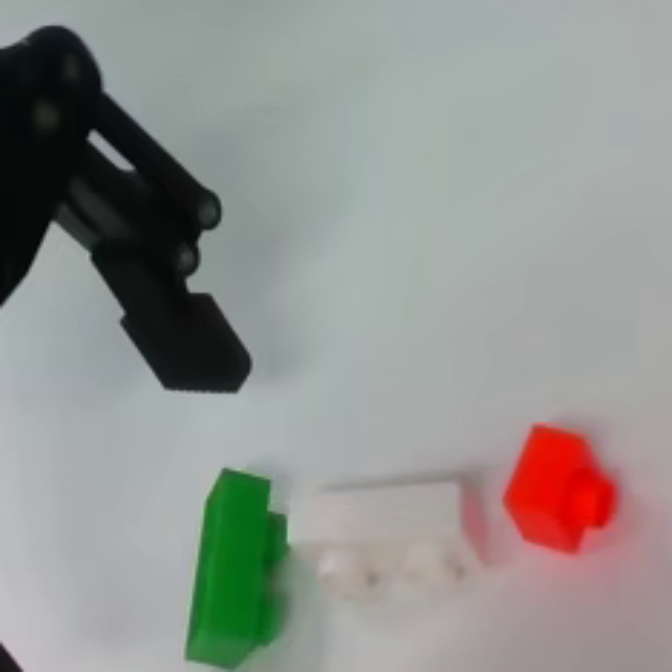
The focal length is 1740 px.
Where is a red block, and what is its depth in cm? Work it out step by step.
Position in the image: (561, 495)
Endpoints: (542, 544), (585, 440)
Apparent span = √((585 − 542)² + (544 − 440)²) = 113 px
Real span ≈ 1.9 cm
Depth = focal length × real span / apparent span = 1740 × 1.9 / 113 = 29.3 cm
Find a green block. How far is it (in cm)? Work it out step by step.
Position in the image: (236, 616)
Endpoints: (230, 669), (254, 478)
Apparent span = √((254 − 230)² + (669 − 478)²) = 193 px
Real span ≈ 3.3 cm
Depth = focal length × real span / apparent span = 1740 × 3.3 / 193 = 29.8 cm
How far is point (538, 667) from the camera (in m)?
0.29
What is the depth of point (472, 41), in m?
0.38
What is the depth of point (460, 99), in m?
0.37
